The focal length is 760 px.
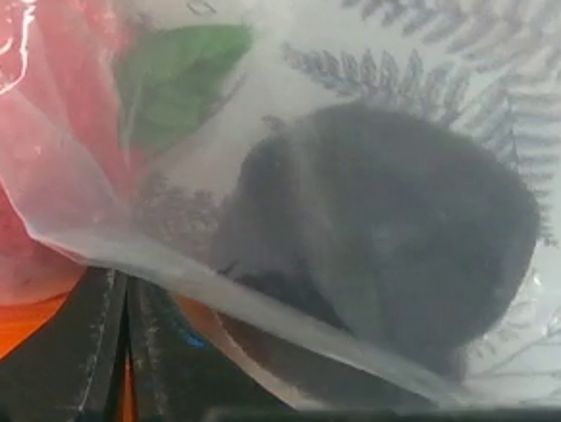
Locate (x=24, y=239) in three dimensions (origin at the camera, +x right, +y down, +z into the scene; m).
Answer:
(-0.055, 0.006, 0.157)

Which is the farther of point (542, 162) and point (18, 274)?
point (542, 162)

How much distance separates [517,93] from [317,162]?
4.9cm

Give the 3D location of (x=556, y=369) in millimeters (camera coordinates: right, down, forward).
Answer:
(71, 41, 218)

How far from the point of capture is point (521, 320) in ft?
0.694

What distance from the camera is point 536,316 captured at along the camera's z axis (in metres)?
0.211

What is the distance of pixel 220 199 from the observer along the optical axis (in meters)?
0.206

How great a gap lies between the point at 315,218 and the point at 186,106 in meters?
0.047

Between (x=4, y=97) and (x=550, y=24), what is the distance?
12.0cm

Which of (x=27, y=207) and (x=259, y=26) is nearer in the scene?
(x=27, y=207)

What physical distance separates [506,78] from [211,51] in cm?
6.8

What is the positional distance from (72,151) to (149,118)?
0.119ft

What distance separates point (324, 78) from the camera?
184 millimetres

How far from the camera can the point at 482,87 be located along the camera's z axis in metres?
0.185

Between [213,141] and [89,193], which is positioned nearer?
[89,193]

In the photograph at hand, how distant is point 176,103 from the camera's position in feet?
0.620

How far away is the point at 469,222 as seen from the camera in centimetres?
20.5

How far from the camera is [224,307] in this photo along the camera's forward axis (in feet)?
0.728

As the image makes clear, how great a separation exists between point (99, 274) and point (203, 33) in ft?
0.252

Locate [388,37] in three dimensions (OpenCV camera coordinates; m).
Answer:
(0.024, -0.040, 0.180)

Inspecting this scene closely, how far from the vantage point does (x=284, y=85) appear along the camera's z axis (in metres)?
0.185
